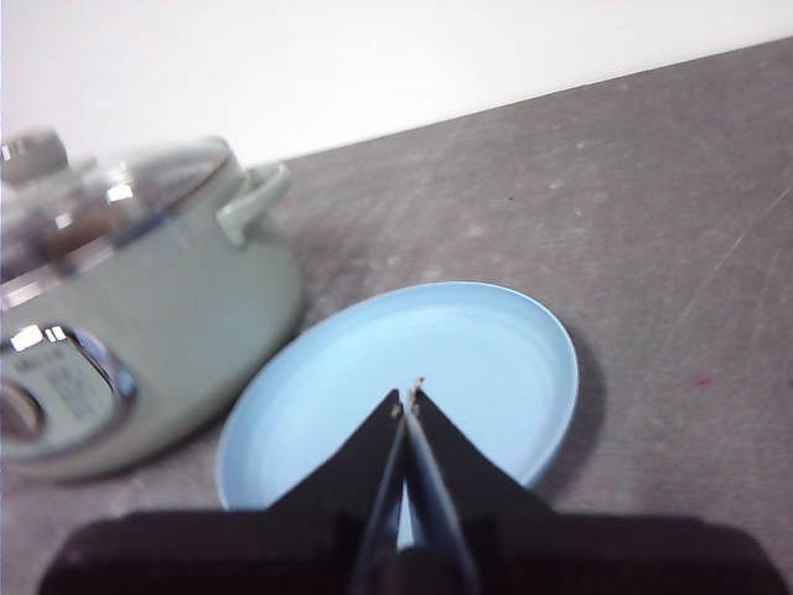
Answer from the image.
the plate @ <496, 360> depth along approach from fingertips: 0.17 metres.
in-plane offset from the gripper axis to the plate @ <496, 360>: 0.05 metres right, 0.08 metres down.
